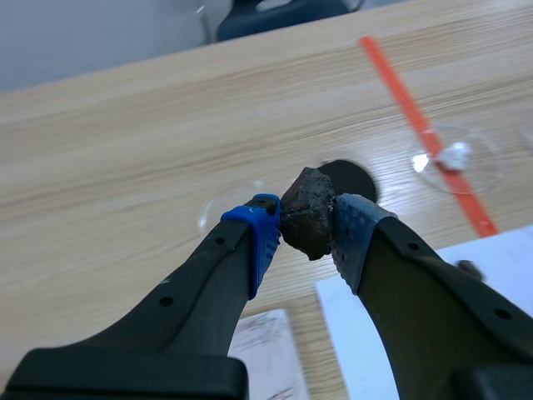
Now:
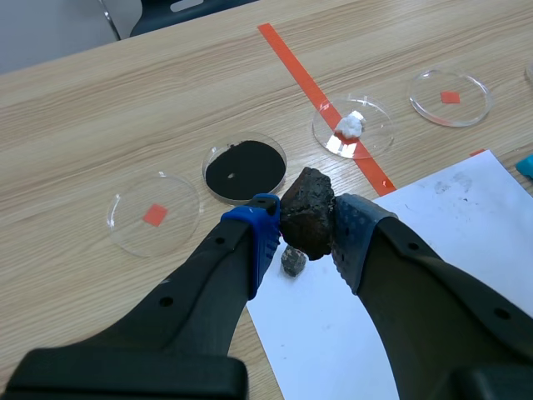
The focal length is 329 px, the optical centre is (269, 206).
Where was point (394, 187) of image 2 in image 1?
[497, 230]
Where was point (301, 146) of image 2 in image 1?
[397, 172]
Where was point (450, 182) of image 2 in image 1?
out of view
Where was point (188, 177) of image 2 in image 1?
[279, 188]
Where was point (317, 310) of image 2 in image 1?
hidden
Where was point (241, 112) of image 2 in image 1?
[336, 127]
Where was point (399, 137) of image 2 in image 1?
[507, 176]
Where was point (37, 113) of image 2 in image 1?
[143, 108]
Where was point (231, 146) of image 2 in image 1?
[324, 162]
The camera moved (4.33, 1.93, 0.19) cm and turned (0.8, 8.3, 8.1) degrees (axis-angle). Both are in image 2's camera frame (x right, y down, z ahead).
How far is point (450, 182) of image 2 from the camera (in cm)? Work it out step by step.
Match in image 1: out of view, so can't triangulate
Depth ~ 32.9 cm
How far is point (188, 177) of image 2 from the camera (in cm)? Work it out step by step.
Match in image 1: (279, 188)
Lens distortion: small
With the camera's turn undone = (279, 188) rotated by (-0.8, -8.3, -8.1) degrees = (229, 195)
Parallax in x = 229 - 188 = 41 px
Pixels from centre = 229 - 269 = -40 px
Depth = (focal length * move right - pixels from centre * move ahead) / parallax = (329 * 4.33 - (-40) * 0.19) / 41 = (1424.57 - (-7.6)) / 41 = 1432.17 / 41 = 34.9 cm
